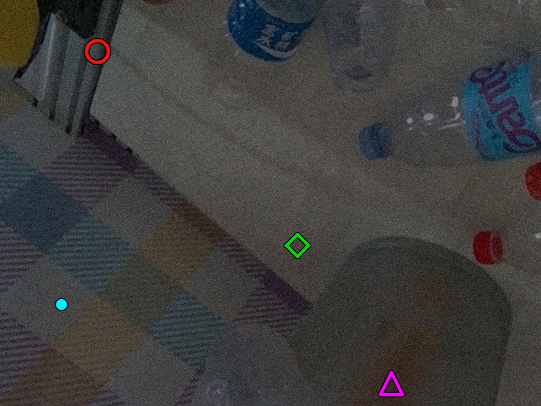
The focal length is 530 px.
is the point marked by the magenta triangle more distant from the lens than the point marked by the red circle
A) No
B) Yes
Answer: A
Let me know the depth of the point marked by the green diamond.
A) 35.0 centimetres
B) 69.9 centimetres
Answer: B
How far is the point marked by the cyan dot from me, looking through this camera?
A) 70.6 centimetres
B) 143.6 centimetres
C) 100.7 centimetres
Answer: A
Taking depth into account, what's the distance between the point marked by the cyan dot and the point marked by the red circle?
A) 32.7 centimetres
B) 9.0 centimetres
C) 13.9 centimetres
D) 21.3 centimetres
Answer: A
